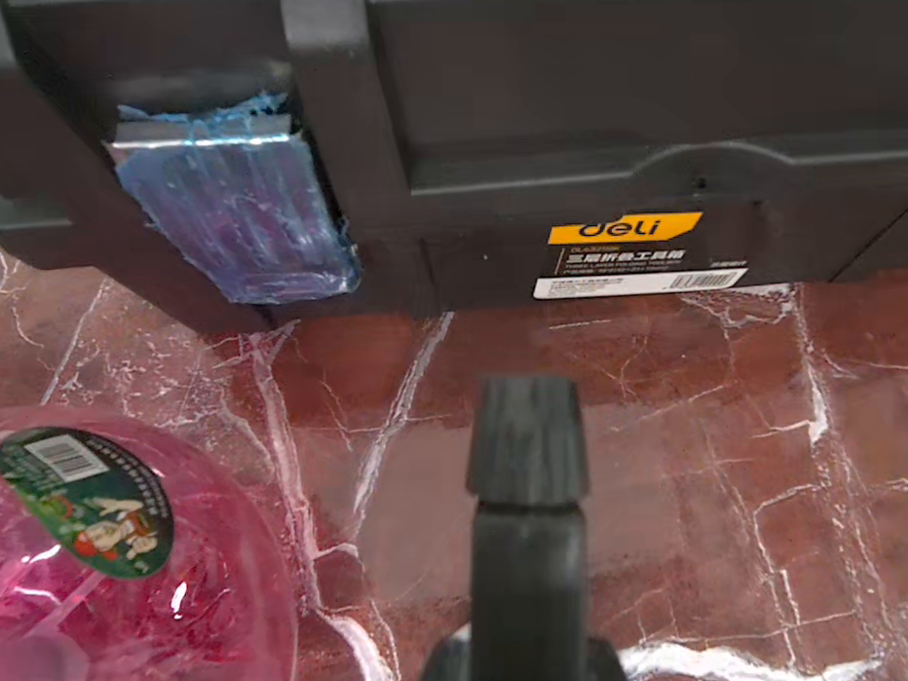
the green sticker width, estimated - 1 inch
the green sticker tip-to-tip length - 2 inches
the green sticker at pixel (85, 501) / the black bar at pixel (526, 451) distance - 5 inches
